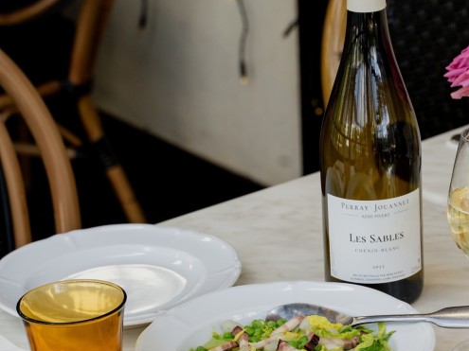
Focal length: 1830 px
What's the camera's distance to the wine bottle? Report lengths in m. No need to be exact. 1.5
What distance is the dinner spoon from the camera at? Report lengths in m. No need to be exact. 1.4
